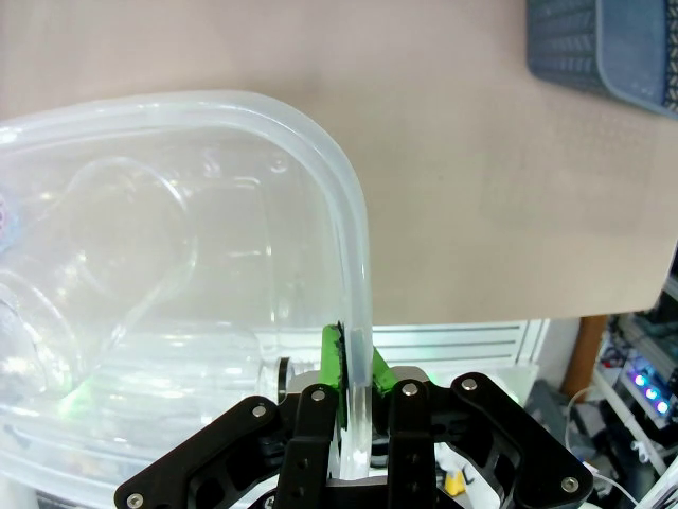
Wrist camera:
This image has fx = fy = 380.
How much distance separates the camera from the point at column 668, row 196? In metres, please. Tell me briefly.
Estimated at 0.353 metres.
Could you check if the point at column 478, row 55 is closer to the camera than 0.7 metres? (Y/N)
Y.
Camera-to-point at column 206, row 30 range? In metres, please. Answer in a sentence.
That's 0.276 metres.
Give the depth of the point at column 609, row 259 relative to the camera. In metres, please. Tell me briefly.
0.385 metres from the camera.
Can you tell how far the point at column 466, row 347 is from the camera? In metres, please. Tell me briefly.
About 0.600 metres.
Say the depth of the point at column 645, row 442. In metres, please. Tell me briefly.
Approximately 1.033 metres.
